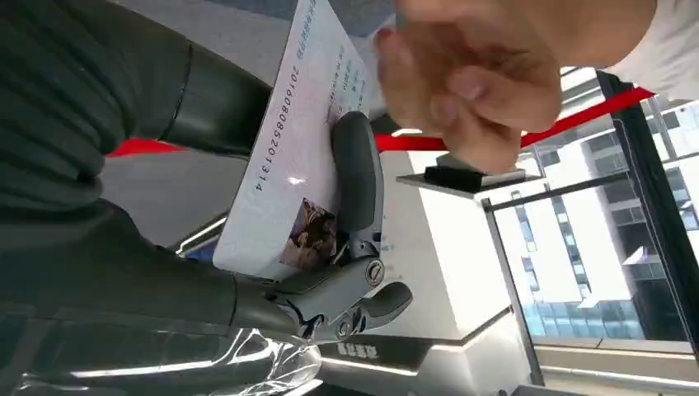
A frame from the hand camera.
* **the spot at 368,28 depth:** 188.2 cm
